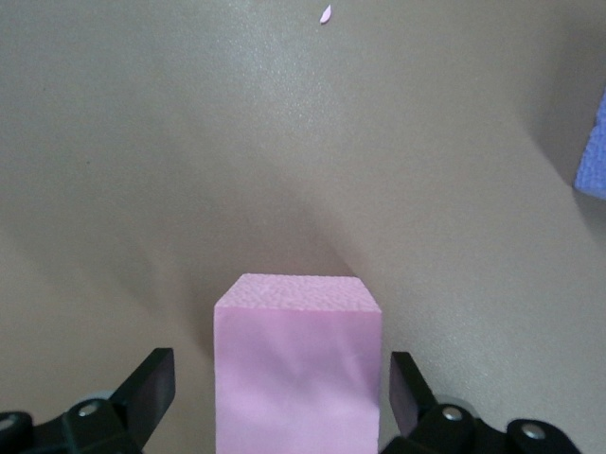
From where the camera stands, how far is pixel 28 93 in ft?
0.594

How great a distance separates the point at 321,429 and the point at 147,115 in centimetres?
16.2

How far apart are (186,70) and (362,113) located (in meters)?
0.089

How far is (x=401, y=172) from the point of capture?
182mm

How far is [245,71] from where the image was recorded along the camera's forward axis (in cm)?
17.9

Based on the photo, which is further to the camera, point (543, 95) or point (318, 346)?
point (543, 95)

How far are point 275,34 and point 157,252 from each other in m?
0.123

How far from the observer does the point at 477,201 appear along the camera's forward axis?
0.600ft

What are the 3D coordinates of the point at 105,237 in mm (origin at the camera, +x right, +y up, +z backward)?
(-102, -3, -186)

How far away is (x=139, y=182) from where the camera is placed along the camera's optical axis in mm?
184

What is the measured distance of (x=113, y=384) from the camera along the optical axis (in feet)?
0.631

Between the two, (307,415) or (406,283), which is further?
(406,283)

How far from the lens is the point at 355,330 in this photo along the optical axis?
5.09 inches

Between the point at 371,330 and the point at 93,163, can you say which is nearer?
the point at 371,330

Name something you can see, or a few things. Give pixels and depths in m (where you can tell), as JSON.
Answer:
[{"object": "small pink scrap", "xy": [325, 15], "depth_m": 0.177}, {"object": "nearby purple block", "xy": [595, 150]}, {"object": "pink block", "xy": [294, 370], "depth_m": 0.130}]

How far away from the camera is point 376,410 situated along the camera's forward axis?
132 millimetres

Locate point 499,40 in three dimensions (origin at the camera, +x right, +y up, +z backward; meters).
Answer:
(0.094, 0.093, -0.177)

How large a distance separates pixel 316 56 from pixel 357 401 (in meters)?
0.155
